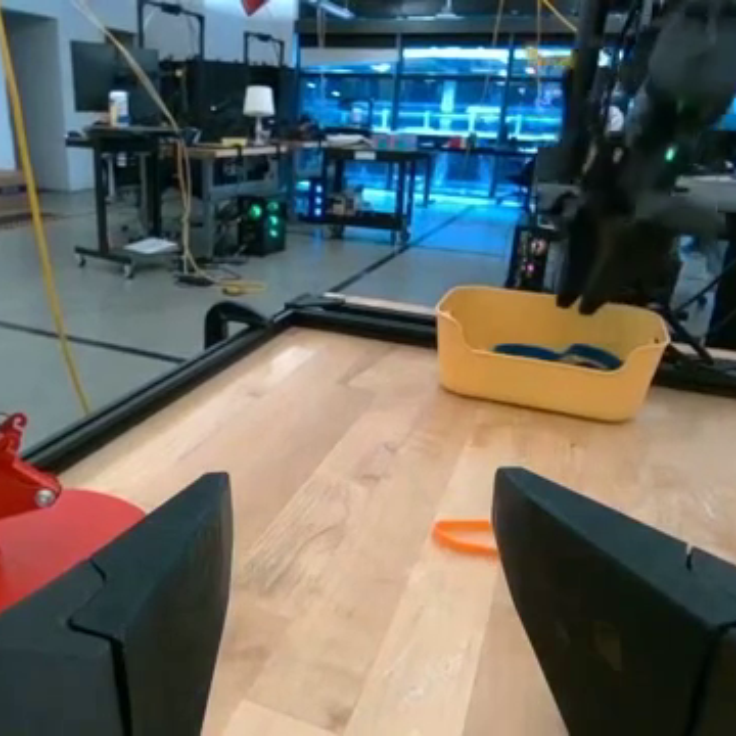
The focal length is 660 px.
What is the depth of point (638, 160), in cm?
50.2
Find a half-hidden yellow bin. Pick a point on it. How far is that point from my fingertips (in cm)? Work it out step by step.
Where the fingertips would meet: at (359, 490), depth ≈ 11.0 cm
Half-hidden yellow bin: at (489, 317), depth ≈ 71.0 cm
Forward = object depth - fingertip depth = 71.0 - 11.0 = 60.0 cm
Right of the fingertips ≈ 19.5 cm
Down from the fingertips ≈ -8.0 cm
Straight-line distance = √(forward² + right² + down²) = √(60.0² + 19.5² + (-8.0)²) = 63.6 cm
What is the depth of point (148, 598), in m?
0.065
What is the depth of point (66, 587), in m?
0.067
